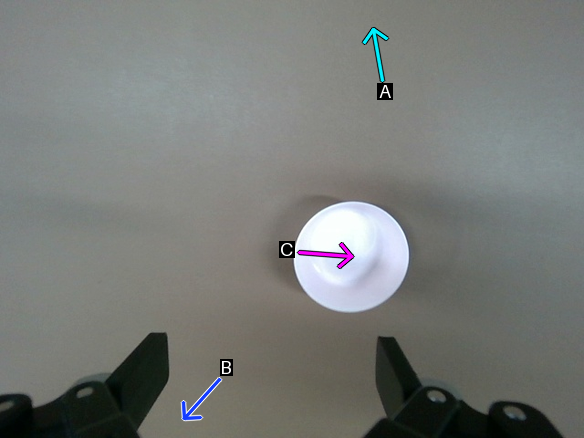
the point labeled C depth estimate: 0.408 m
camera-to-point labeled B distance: 0.458 m
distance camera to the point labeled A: 0.361 m
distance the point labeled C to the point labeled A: 0.243 m
